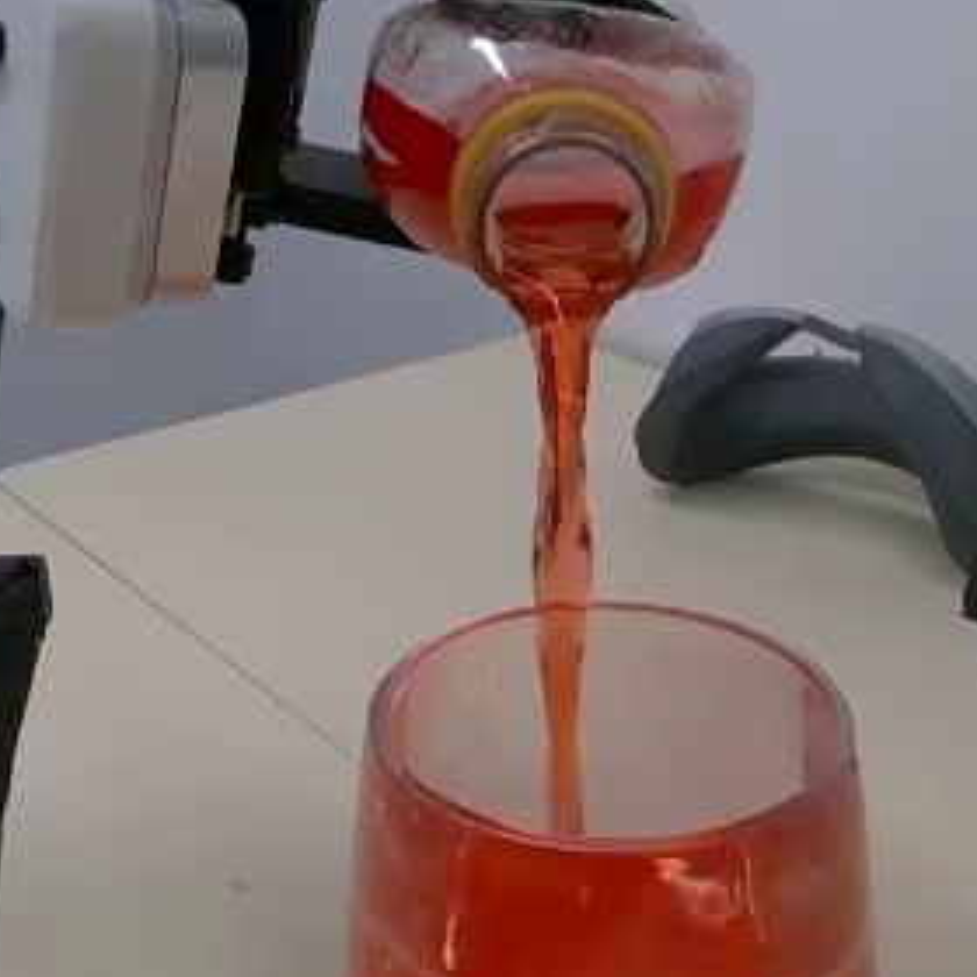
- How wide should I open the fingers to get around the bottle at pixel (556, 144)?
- around 6.2 cm
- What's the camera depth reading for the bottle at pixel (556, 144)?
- around 21.1 cm
